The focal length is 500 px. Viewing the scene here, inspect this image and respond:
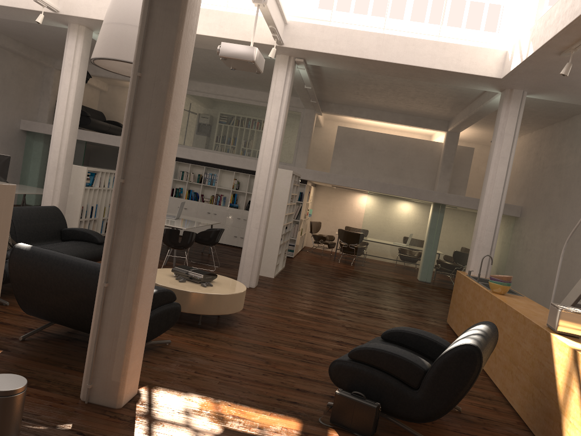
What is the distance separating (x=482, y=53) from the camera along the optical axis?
9.44 meters

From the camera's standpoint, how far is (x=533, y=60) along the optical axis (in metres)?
8.17

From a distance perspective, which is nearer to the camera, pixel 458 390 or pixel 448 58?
pixel 458 390

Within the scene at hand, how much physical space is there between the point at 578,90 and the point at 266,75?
810 centimetres

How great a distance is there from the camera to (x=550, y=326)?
234 inches

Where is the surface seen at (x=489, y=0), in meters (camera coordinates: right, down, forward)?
(3.74, -4.09, 9.46)

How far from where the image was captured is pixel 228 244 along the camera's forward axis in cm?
1722

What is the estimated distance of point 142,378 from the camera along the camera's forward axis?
5.34m

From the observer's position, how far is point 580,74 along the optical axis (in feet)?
27.7

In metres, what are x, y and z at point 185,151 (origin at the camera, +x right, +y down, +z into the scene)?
(-3.45, -2.20, 16.60)

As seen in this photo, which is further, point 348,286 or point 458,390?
point 348,286

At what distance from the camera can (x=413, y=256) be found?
16207 millimetres

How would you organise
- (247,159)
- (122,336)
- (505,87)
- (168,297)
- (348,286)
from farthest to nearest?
(247,159) > (348,286) > (505,87) > (168,297) > (122,336)

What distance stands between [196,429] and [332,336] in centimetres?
406

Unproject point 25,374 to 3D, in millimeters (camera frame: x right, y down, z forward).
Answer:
(-2605, 1544, 4952)

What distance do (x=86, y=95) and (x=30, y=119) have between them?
145 inches

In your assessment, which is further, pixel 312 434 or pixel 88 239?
pixel 88 239

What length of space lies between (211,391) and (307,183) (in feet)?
39.5

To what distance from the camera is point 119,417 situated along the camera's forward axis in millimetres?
4460

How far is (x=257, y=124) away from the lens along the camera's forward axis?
56.9 ft

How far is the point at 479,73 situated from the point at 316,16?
3.69 m

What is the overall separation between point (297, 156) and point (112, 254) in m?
12.9

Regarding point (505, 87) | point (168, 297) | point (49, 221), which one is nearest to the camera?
point (168, 297)
